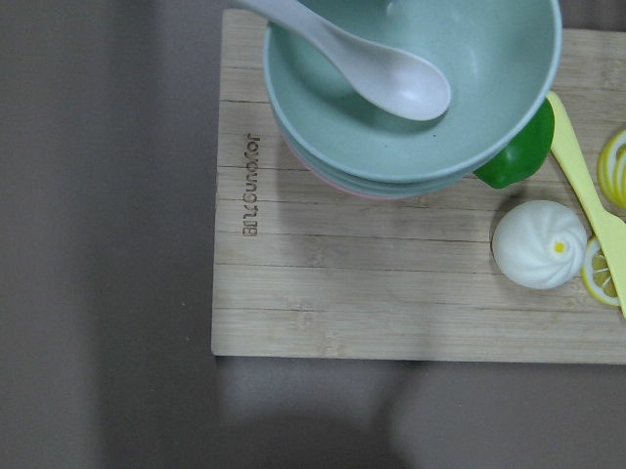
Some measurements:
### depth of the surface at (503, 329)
326 millimeters or so.

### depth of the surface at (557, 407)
336 millimeters or so.

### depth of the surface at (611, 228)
319 millimeters or so.

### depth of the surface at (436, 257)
324 millimeters or so.

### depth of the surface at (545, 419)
336 millimeters or so.

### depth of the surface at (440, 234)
324 millimeters or so.

